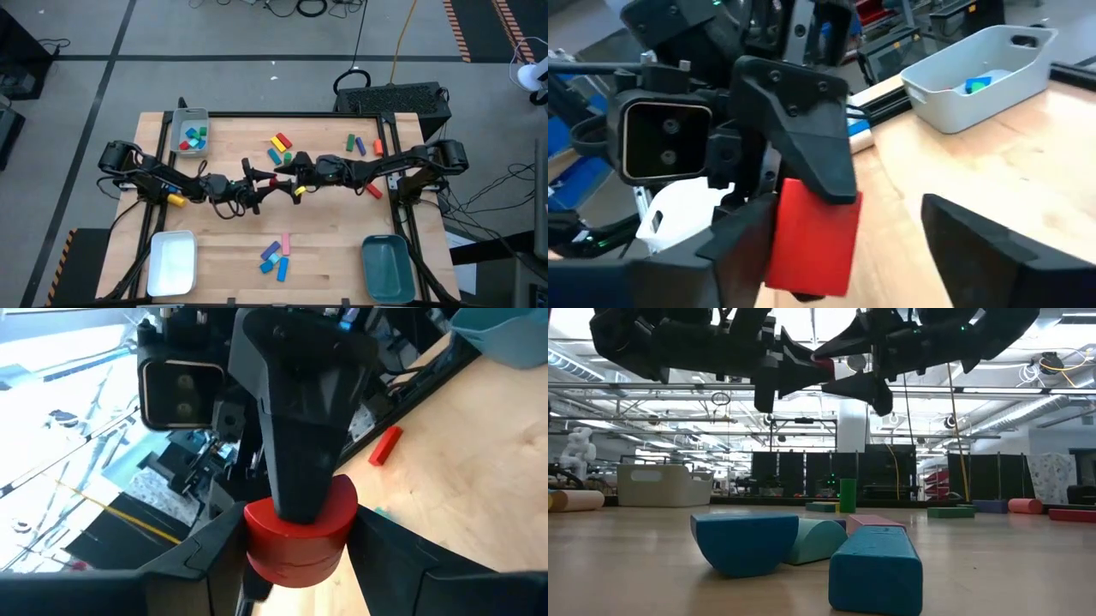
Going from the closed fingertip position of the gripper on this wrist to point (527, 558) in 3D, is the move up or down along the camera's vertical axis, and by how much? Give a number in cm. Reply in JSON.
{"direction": "down", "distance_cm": 5.5}

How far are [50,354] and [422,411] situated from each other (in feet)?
13.850

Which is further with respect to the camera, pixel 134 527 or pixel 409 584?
pixel 134 527

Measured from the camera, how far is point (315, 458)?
9.4 centimetres

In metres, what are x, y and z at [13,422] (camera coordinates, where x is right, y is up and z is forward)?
(-3.012, 0.488, 3.146)

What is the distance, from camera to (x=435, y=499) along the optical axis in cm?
32.5

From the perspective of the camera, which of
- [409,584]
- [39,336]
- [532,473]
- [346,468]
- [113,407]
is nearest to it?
[409,584]

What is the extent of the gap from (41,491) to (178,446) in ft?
6.536

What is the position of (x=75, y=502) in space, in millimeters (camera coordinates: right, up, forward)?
(-3164, -598, 4337)

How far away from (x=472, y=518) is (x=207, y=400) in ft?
0.903

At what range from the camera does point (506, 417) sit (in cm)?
31.8

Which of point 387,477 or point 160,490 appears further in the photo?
point 160,490

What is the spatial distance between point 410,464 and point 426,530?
12.4 centimetres

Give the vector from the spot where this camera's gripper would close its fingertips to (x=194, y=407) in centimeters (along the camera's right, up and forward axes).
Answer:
(-5.9, 5.3, 5.6)

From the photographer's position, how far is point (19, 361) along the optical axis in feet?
9.908

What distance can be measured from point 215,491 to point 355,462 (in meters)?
0.414

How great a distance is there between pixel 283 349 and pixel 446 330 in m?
0.890

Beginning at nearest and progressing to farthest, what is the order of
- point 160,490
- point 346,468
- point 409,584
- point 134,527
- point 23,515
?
point 409,584, point 346,468, point 23,515, point 134,527, point 160,490

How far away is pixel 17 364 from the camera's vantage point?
2985mm

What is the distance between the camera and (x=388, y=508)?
38.1 centimetres

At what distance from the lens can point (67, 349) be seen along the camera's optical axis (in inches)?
133.65

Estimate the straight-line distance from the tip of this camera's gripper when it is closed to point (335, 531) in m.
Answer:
0.026

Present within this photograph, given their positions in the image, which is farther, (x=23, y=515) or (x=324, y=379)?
(x=23, y=515)

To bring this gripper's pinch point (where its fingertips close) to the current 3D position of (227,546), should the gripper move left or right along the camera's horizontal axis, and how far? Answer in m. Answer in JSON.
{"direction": "left", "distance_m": 0.022}

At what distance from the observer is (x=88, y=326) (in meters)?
3.440

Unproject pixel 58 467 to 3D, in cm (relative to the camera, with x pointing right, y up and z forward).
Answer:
(-312.1, -4.0, 393.8)

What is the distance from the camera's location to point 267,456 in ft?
0.317
